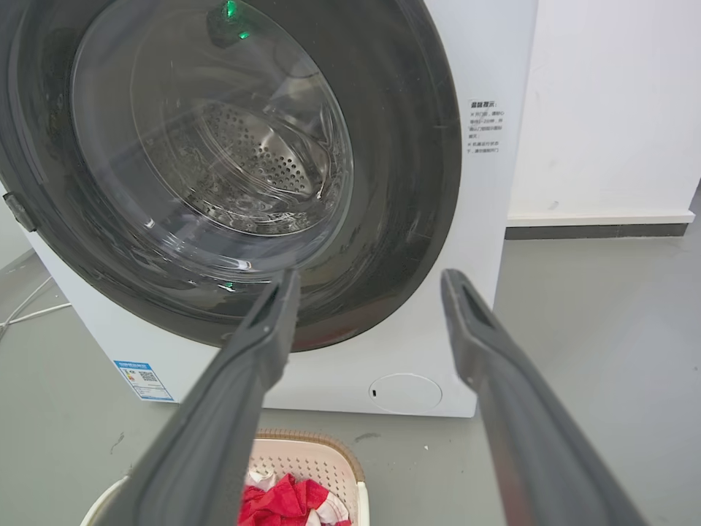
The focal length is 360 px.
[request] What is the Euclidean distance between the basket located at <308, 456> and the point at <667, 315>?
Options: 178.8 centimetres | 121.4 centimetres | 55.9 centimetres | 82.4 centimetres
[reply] 82.4 centimetres
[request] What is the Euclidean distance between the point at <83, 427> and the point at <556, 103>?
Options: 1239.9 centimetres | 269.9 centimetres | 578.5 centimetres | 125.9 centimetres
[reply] 125.9 centimetres
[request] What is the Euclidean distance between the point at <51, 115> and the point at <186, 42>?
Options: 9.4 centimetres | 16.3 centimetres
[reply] 16.3 centimetres
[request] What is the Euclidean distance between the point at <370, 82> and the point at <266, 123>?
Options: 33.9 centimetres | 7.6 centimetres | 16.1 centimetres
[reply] 16.1 centimetres
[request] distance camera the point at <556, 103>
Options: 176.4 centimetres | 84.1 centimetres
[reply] 84.1 centimetres
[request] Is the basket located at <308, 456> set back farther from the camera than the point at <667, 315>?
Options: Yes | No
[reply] No
